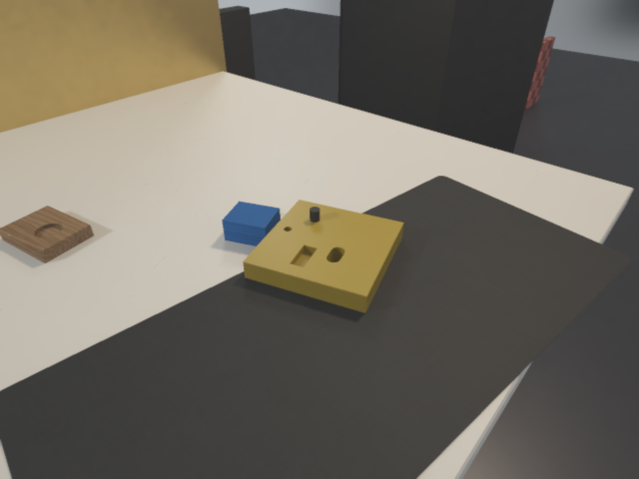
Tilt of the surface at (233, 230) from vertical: 0 degrees
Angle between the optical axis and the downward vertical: 54 degrees
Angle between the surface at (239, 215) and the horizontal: 0 degrees
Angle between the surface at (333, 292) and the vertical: 1 degree
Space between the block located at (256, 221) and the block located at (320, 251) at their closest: 0.004 metres
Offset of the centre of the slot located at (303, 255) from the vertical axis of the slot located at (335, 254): 0.035 metres
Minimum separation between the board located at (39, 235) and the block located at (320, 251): 0.219 metres
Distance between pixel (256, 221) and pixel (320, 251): 0.095 metres
